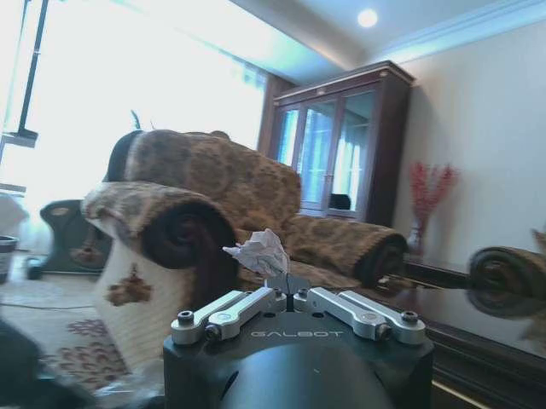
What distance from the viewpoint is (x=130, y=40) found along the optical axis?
9.435ft

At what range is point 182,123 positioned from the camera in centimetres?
322.7

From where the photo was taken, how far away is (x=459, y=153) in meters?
2.45

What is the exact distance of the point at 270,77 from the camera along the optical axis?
3792 mm

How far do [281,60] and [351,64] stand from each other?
71.1cm

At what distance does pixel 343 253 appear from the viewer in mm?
1331

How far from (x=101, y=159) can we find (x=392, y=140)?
7.927ft

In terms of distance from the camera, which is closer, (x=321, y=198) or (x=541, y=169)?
(x=541, y=169)

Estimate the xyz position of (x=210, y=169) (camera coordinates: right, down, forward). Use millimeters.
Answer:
(-263, -169, 1495)

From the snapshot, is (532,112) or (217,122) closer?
(532,112)

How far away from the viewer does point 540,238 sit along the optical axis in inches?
57.22

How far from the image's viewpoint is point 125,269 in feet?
3.67

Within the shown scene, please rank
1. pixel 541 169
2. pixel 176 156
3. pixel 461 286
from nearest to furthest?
pixel 176 156 → pixel 461 286 → pixel 541 169

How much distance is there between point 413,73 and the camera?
2859mm

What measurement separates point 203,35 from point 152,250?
114.35 inches

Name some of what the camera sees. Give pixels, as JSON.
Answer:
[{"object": "crumpled white tissue", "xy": [258, 252]}]

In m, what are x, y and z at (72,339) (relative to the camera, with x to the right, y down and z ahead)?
(-0.761, 0.517, 1.282)

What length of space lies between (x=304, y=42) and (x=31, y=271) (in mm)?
2738
